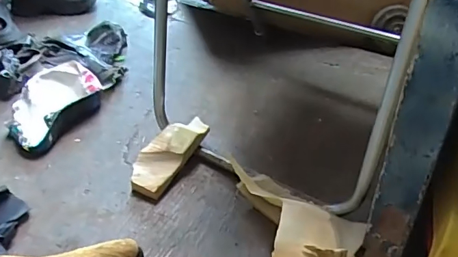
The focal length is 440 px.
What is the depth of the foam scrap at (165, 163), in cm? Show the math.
Edges: (196, 116), (139, 192)
Actual span: about 17.6 cm
Apparent span = sqrt((196 - 139)^2 + (192 - 116)^2) = 95 px
Depth = focal length * actual span / apparent span = 440 * 17.6 / 95 = 81.5 cm
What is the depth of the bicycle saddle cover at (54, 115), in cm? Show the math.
Edges: (10, 137), (90, 70)
Actual span: about 22.0 cm
Apparent span = sqrt((90 - 10)^2 + (137 - 70)^2) = 104 px
Depth = focal length * actual span / apparent span = 440 * 22.0 / 104 = 93.1 cm
